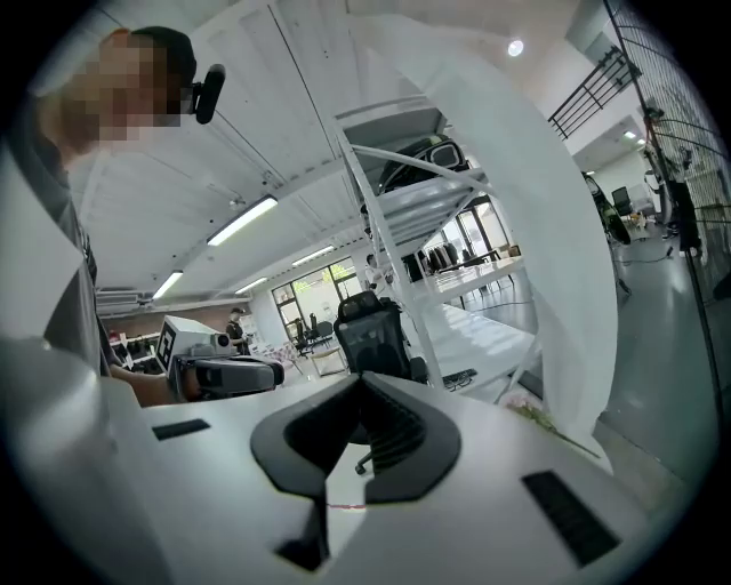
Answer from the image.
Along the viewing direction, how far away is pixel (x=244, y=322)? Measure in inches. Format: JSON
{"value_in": 153.6}
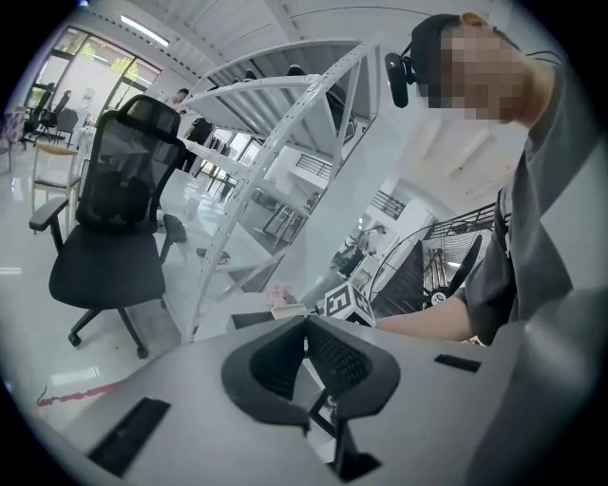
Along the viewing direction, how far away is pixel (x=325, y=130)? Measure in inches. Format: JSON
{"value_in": 25.6}
